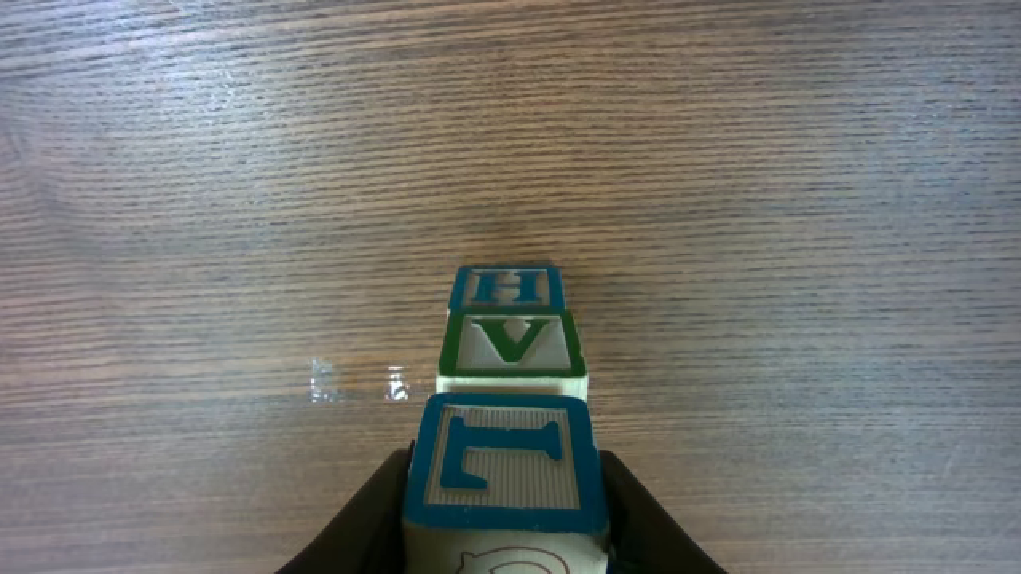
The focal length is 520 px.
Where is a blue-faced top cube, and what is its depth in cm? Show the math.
Location: (512, 286)
Endpoints: (453, 287), (562, 287)
Size in the image = 562 - 453 = 109 px
Physical size ~ 2.8 cm
Depth = focal length * physical size / size in the image = 520 * 2.8 / 109 = 13.4 cm
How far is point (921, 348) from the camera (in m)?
0.17
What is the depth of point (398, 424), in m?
0.18
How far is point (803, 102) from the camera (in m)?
0.14
